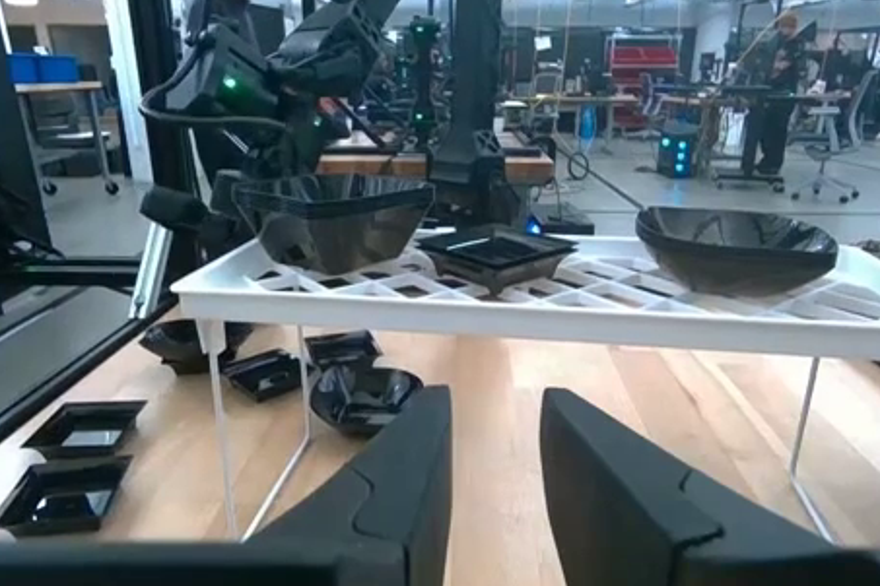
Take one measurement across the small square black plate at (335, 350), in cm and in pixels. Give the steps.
Actual span ≈ 6.5 cm
Edge pixels: (309, 355), (378, 346)
Span in pixels = √((378 − 309)² + (355 − 346)²) = 70 px
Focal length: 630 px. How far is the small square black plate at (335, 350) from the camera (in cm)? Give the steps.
Distance = focal length × actual span ÷ span in pixels = 630 × 6.5 ÷ 70 = 58.5 cm
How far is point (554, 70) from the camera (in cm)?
393.7
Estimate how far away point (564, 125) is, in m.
4.023
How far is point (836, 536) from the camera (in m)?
0.351
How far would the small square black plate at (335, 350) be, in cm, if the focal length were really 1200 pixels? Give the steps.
Distance = focal length × actual span ÷ span in pixels = 1200 × 6.5 ÷ 70 = 111.4 cm
